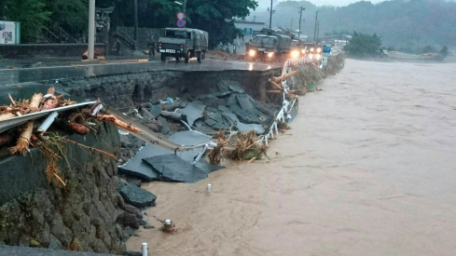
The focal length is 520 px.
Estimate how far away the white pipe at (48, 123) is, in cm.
568.0
